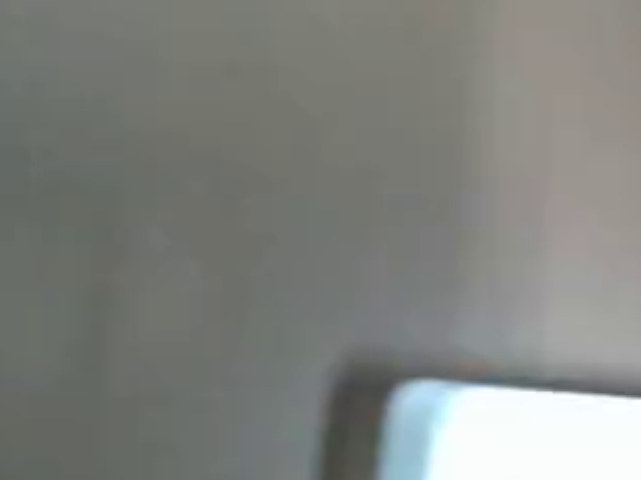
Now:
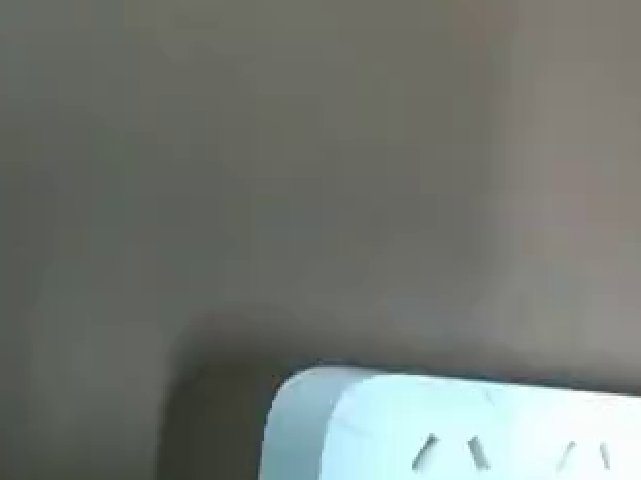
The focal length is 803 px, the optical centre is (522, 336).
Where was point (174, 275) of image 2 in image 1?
[324, 319]
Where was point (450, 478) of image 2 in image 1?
[508, 459]
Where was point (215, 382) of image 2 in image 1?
[349, 391]
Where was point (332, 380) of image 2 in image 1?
[431, 392]
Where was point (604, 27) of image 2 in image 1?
[622, 113]
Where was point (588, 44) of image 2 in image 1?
[609, 127]
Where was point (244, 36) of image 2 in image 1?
[368, 152]
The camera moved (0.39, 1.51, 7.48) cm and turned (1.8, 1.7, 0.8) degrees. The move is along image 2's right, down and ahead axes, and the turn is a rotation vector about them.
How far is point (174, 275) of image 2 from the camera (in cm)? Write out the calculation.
Same point in image 1: (324, 319)
Lens distortion: small
With the camera's turn undone = (324, 319) rotated by (-1.8, -1.7, -0.8) degrees = (299, 347)
Shift in x = 299 − 174 = 125 px
Pixels from centre = 299 − 522 = -223 px
Depth = (focal length × move right − pixels from centre × move ahead) / shift = (803 × 0.39 − (-223) × 7.48) / 125 = (313.17 − (-1668.04)) / 125 = 1981.21 / 125 = 15.8 cm
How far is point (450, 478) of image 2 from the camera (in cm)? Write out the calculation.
Same point in image 1: (508, 459)
Lens distortion: small
With the camera's turn undone = (508, 459) rotated by (-1.8, -1.7, -0.8) degrees = (486, 485)
Shift in x = 486 − 450 = 36 px
Pixels from centre = 486 − 522 = -36 px
Depth = (focal length × move right − pixels from centre × move ahead) / shift = (803 × 0.39 − (-36) × 7.48) / 36 = (313.17 − (-269.28)) / 36 = 582.45 / 36 = 16.2 cm
